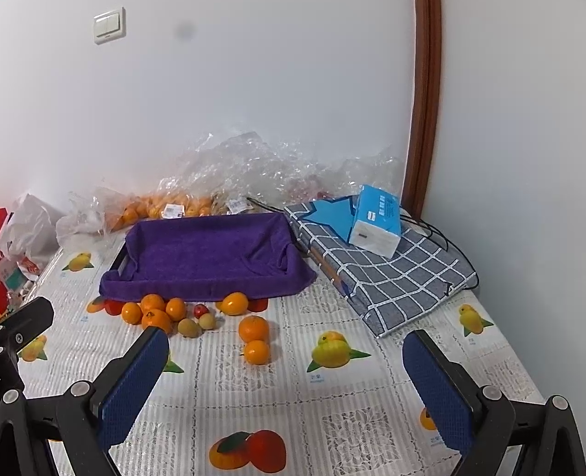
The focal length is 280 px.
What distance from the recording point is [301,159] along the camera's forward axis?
0.69 m

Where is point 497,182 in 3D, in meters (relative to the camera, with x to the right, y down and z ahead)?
(0.423, -0.119, 0.467)

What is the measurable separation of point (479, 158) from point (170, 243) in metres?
0.70

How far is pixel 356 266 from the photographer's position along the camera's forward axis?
0.44 meters

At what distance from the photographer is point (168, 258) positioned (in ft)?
1.67

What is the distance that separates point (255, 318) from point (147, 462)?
236 mm

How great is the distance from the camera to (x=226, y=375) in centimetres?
31.5

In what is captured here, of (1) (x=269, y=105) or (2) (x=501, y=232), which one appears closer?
(2) (x=501, y=232)

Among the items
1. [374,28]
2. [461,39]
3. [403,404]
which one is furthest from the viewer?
[374,28]

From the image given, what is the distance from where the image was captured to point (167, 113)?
1.984ft

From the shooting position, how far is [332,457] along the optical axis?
23.1cm

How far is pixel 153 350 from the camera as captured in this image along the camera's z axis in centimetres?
8.9

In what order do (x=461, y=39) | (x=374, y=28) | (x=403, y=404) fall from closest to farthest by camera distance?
1. (x=403, y=404)
2. (x=461, y=39)
3. (x=374, y=28)

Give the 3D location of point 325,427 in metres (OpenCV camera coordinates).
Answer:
(0.038, 0.209, 0.262)

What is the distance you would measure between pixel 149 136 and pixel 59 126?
29.7 centimetres

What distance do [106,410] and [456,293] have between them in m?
0.52

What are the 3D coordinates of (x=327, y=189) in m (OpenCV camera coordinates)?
(0.085, -0.120, 0.695)

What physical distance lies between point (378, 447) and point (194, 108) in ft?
2.43

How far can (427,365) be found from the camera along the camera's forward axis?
3.34 inches

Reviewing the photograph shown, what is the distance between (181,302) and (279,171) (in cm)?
41.4

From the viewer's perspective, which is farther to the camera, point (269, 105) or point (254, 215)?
point (269, 105)

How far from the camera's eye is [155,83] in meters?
0.56

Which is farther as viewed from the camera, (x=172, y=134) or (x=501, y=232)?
(x=172, y=134)
